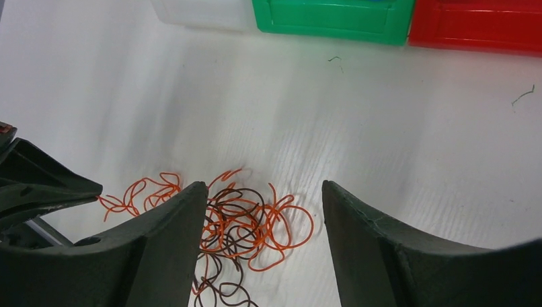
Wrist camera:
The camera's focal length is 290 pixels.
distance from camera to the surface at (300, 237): 25.9 cm
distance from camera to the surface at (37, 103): 43.8 cm
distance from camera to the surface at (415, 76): 22.7 cm
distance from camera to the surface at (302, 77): 26.6 cm
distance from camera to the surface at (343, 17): 21.3 cm
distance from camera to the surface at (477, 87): 21.1 cm
